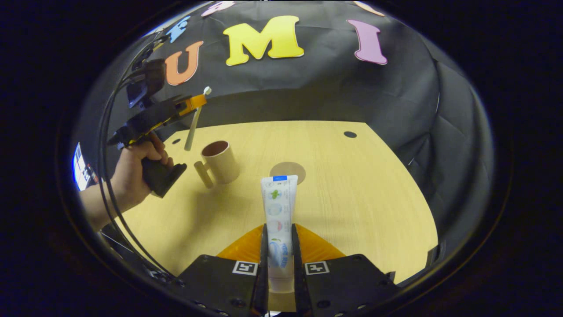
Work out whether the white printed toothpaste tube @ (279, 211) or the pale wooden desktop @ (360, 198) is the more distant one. the pale wooden desktop
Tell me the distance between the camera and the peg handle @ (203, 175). 29.6 cm
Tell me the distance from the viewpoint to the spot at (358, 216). 25.3 cm
